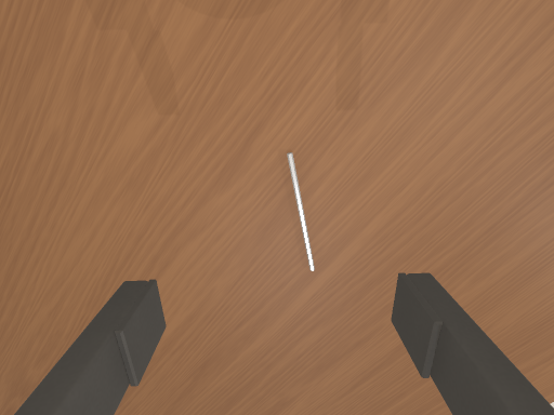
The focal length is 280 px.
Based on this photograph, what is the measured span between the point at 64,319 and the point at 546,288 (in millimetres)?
352

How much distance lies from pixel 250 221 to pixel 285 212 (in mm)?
22

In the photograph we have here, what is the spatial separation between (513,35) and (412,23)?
0.051m

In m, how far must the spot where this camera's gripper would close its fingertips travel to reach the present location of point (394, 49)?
0.131

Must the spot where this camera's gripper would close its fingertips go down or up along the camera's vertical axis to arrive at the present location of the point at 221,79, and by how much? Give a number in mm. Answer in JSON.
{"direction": "up", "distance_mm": 96}

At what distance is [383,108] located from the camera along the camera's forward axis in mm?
148

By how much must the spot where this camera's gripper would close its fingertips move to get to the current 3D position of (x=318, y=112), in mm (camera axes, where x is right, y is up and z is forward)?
(22, 81, 57)

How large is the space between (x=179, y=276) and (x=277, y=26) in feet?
0.525

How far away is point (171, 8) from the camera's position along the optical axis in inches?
5.04

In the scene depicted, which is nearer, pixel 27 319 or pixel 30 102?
pixel 30 102

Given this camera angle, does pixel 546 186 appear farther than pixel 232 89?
Yes

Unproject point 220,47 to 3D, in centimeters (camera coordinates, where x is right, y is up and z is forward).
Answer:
(-2.8, 7.8, 13.5)

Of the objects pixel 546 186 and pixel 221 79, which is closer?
pixel 221 79

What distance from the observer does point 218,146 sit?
0.154 metres

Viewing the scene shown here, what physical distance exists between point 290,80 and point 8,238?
0.199 meters

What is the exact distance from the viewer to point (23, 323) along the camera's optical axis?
20.4cm

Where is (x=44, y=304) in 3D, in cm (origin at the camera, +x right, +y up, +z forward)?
(-16.5, -6.9, 19.7)

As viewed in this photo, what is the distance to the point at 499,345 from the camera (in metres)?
0.222

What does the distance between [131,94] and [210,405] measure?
0.847 feet

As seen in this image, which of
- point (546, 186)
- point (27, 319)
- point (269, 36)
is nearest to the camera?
point (269, 36)

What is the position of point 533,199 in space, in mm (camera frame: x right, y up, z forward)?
(159, 5, 171)

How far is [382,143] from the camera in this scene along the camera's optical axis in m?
0.155

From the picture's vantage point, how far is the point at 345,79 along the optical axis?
14.2cm

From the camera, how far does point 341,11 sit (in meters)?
0.130

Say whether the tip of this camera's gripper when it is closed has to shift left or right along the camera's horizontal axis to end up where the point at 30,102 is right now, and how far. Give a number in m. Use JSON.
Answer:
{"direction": "left", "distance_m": 0.128}

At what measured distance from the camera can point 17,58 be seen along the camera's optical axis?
0.444ft

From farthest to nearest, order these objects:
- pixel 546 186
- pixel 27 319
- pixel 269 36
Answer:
pixel 27 319
pixel 546 186
pixel 269 36
